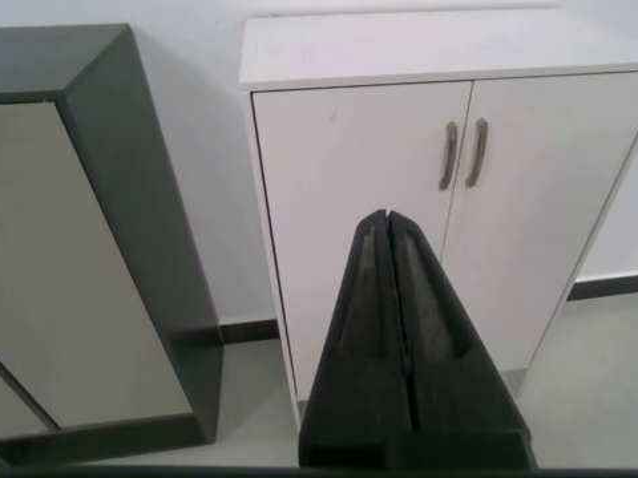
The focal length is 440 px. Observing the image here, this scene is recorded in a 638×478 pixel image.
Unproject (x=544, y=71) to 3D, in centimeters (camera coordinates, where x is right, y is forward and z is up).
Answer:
(25.6, 47.5, 19.1)

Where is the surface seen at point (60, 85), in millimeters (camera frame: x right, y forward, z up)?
(-259, 458, 155)

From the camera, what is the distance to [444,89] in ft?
1.572

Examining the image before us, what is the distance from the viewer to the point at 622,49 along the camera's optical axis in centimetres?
51.1

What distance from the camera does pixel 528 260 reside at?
2.196 ft

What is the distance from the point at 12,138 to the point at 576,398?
3.677 feet

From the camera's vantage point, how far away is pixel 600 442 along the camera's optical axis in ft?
2.862

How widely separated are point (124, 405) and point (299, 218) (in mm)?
497

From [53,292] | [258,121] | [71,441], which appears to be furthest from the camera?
[71,441]

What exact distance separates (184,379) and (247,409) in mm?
250

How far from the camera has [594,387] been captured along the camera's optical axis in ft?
3.149

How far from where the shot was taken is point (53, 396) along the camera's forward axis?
742mm

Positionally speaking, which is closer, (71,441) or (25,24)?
(25,24)

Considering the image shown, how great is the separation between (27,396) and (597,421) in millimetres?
1109

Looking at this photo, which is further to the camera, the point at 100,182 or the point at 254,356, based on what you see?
the point at 254,356

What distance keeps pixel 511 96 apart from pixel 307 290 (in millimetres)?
380

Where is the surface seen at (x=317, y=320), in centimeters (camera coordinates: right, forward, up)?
(-0.2, 70.3, -13.2)

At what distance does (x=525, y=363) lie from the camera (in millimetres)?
864

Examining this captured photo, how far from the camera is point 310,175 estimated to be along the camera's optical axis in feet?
1.746

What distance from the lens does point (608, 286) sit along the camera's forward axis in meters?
1.141

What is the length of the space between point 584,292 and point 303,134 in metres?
1.015

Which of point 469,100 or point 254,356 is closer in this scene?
point 469,100

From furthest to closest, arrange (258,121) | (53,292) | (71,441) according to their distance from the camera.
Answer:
(71,441) > (53,292) > (258,121)
